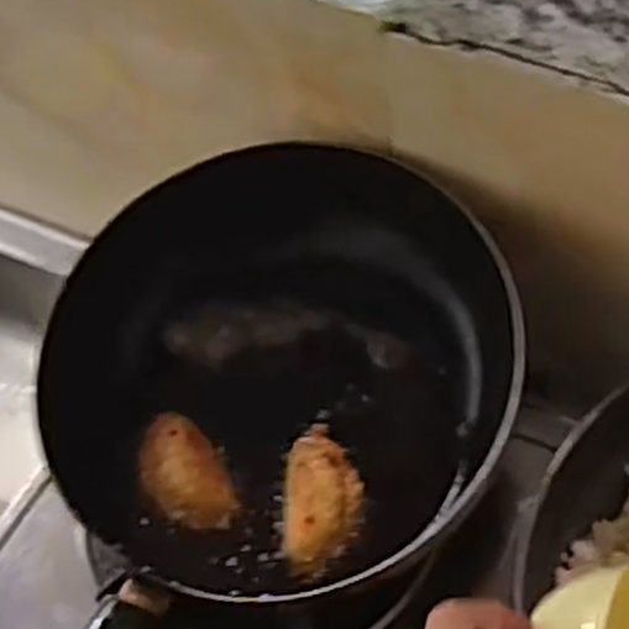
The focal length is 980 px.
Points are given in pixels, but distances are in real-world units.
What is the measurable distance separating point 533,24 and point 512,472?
29.4cm

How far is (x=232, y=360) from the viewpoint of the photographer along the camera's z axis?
0.66 m

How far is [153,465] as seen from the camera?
0.61 metres

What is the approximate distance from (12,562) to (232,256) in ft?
0.78

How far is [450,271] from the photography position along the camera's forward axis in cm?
63.4

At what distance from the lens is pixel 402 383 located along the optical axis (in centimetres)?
63.7

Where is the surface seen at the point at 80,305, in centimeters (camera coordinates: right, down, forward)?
(-13.5, -0.4, 60.6)

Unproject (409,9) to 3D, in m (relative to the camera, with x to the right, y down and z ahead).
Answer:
(0.053, -0.165, 0.536)

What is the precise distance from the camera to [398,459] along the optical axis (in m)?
0.63

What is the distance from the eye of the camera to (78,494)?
0.56 metres

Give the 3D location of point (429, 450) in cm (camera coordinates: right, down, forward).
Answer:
(7.5, 8.8, 62.6)

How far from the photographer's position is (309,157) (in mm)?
639

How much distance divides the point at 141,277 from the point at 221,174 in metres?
0.08

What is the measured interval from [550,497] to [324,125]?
0.897ft

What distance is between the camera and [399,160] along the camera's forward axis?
0.61 meters

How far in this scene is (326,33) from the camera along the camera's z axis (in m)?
0.56

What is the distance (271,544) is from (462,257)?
0.22 metres

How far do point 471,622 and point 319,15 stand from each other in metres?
0.35
